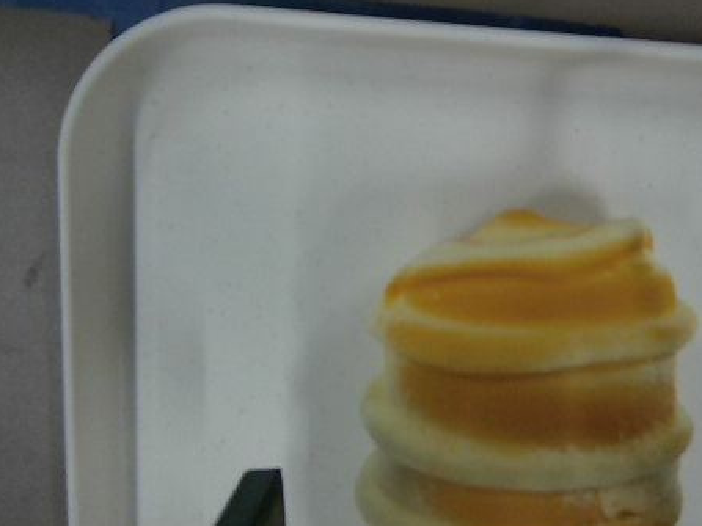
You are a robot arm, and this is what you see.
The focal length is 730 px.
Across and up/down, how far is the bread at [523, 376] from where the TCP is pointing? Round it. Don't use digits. Right: zero centimetres, then up: three centimetres
